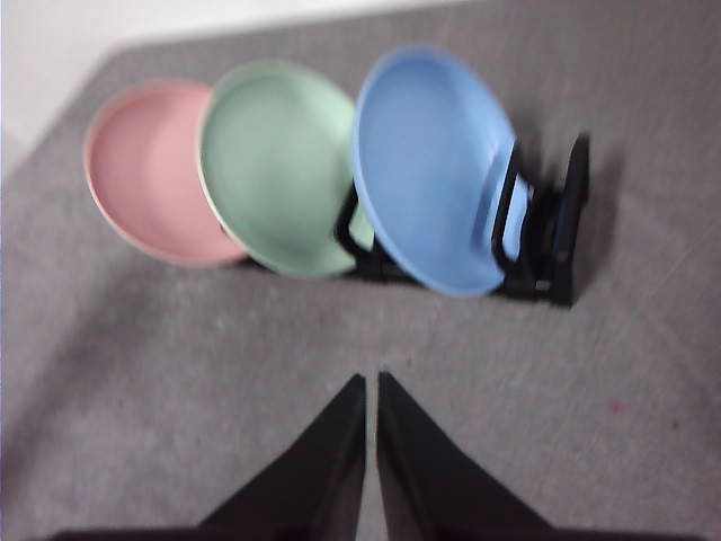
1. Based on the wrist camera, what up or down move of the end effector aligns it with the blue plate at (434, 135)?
That's 2 cm up, gripper frame.
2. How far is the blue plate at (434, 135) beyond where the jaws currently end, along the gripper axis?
Still 33 cm.
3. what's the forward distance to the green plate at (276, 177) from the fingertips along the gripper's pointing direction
36 cm or so.
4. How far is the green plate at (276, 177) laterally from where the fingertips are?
About 9 cm left, I think.
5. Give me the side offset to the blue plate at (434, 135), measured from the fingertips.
5 cm right or so.
